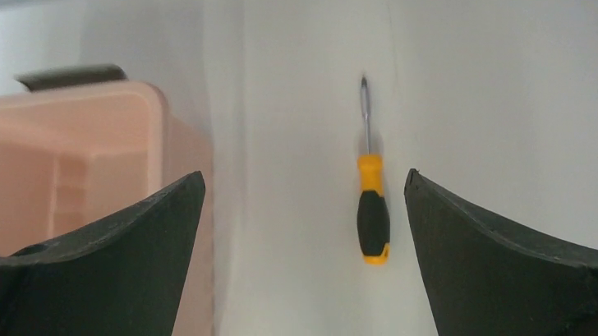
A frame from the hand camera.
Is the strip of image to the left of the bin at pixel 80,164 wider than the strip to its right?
no
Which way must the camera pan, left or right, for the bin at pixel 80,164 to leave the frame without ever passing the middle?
right
